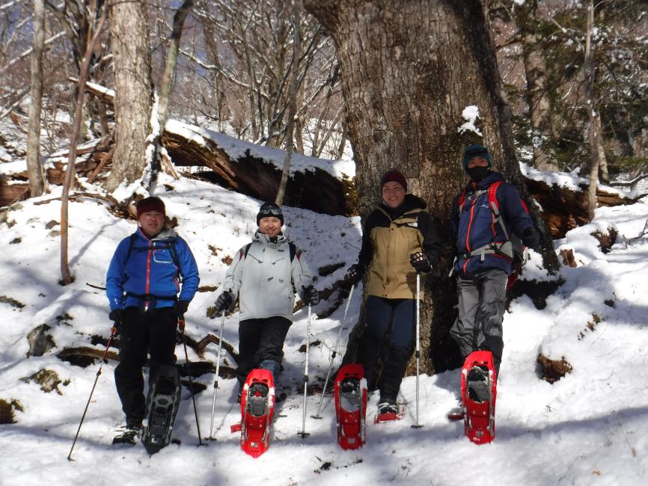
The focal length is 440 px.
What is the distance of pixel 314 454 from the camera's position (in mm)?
3463

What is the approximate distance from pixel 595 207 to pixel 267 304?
23.9 ft

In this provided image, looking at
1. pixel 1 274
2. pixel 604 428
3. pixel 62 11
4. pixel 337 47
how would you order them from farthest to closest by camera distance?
1. pixel 62 11
2. pixel 1 274
3. pixel 337 47
4. pixel 604 428

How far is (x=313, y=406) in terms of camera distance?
437 cm

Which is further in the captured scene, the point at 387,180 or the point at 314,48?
the point at 314,48

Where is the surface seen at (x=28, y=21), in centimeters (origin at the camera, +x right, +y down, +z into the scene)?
(-1377, -1035, 2064)

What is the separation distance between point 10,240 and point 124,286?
4863 millimetres

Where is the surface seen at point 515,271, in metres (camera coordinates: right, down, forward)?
(1.75, 0.26, 4.04)

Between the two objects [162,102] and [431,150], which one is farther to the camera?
[162,102]

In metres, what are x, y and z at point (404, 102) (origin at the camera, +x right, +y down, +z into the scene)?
(0.78, -1.37, 4.31)

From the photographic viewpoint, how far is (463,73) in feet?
13.9

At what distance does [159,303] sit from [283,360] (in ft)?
6.73

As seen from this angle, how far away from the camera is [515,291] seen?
4516 millimetres

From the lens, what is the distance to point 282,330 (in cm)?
424

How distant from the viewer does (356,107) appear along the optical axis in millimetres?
4535

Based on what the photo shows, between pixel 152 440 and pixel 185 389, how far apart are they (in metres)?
1.38

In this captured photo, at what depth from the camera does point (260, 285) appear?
4316mm

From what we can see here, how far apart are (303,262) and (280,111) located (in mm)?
12096

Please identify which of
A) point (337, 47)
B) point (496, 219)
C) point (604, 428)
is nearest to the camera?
point (604, 428)

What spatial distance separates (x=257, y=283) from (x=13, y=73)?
56.3ft

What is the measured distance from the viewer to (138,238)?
4.33 m

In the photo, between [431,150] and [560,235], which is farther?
[560,235]

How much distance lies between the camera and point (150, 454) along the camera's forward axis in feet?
11.9
